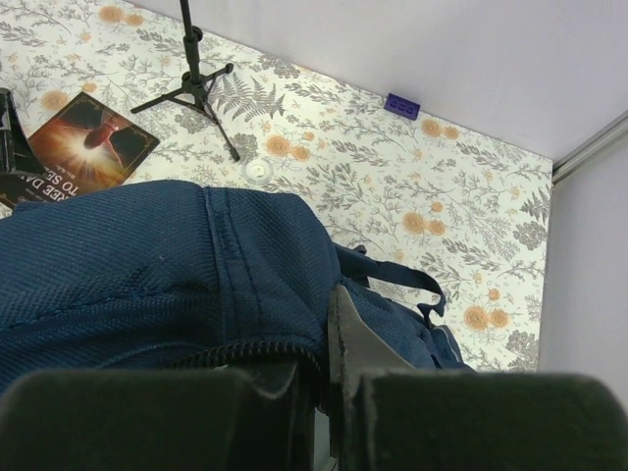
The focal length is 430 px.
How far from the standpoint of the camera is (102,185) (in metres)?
0.639

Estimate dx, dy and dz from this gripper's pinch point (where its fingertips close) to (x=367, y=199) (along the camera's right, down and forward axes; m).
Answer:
(0.087, -0.080, 0.564)

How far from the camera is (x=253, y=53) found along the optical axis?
2.571ft

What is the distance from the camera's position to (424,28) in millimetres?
649

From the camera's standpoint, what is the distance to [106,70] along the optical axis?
0.720m

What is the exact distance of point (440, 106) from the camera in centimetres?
78.2

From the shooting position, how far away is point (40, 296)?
103 mm

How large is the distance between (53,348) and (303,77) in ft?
2.468

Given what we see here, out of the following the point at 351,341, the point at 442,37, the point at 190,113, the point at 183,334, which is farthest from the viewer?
the point at 190,113

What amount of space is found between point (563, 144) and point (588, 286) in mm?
279

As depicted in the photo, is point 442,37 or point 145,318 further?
point 442,37

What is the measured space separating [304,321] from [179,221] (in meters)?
0.048

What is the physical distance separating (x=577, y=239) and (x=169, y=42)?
2.602ft

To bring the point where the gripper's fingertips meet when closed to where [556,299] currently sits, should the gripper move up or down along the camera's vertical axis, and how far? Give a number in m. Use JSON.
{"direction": "down", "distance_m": 0.088}

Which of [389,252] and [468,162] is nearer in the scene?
[389,252]

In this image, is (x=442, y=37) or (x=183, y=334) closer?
(x=183, y=334)

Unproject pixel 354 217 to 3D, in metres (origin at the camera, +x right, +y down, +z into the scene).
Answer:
(0.067, -0.030, 0.698)

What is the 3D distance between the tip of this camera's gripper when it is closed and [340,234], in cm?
53.5

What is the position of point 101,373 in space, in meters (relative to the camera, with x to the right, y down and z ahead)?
(-0.017, 0.011, 0.035)

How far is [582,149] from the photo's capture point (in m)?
0.754

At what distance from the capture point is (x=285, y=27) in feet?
2.394

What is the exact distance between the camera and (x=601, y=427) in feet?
0.099

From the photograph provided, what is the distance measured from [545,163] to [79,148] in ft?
2.689

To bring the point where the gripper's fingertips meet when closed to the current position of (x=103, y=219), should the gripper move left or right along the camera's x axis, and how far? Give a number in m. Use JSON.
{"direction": "left", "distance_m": 0.061}

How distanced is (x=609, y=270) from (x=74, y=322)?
0.718m

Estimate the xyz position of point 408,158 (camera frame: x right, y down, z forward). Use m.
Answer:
(0.170, -0.138, 0.759)

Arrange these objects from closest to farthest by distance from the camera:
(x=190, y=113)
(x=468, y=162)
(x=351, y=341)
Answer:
(x=351, y=341) → (x=190, y=113) → (x=468, y=162)
